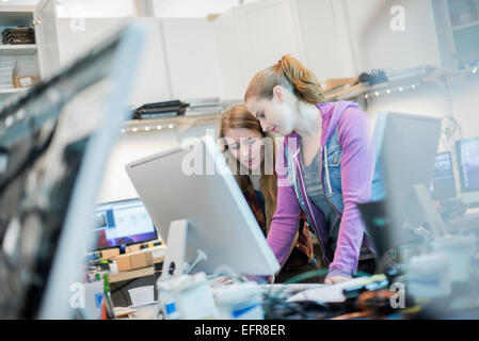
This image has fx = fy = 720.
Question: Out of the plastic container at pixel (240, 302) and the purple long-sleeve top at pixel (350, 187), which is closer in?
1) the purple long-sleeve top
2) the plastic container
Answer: 2

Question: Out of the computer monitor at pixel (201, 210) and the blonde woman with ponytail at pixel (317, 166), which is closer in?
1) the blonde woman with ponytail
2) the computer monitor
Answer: 2

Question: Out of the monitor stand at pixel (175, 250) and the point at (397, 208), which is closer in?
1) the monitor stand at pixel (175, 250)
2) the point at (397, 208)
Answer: 2

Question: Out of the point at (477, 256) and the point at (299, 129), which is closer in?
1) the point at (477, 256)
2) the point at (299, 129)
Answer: 1

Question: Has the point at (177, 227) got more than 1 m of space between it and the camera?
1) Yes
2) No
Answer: 1

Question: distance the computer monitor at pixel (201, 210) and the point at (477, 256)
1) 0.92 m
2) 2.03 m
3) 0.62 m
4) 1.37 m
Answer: 1

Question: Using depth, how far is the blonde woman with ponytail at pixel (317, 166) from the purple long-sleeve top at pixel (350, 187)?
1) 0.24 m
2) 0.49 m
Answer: 1

